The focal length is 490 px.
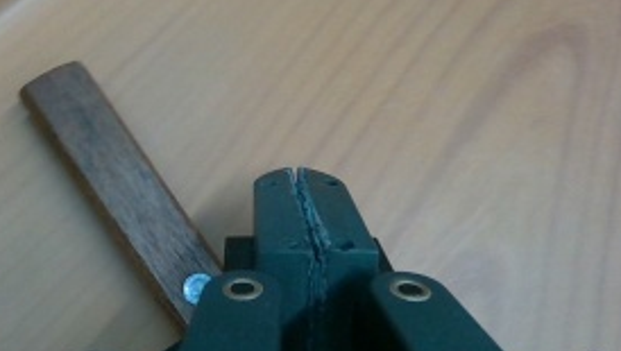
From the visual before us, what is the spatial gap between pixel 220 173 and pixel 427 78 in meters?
0.071

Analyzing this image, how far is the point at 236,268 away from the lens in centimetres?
8.2

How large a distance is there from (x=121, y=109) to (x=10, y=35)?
1.40 inches

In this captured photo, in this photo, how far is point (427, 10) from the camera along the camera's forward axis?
165 millimetres

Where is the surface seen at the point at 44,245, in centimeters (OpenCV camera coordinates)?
(-5.7, 1.5, 9.9)

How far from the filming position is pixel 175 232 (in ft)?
0.335

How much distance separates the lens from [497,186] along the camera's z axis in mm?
140

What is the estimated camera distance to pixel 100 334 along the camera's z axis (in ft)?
0.311

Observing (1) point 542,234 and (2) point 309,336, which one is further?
(1) point 542,234

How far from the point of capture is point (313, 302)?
0.078m

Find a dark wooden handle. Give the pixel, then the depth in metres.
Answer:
(114, 166), 0.104 metres

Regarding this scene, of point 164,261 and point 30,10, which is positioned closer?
point 164,261

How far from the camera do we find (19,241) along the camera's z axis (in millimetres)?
98

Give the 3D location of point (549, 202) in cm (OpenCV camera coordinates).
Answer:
(6.5, 0.8, 14.3)

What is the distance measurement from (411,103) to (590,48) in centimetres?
7.7

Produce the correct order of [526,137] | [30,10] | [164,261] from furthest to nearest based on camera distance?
1. [526,137]
2. [30,10]
3. [164,261]

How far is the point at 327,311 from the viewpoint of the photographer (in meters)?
0.078

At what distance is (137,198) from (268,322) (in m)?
0.053
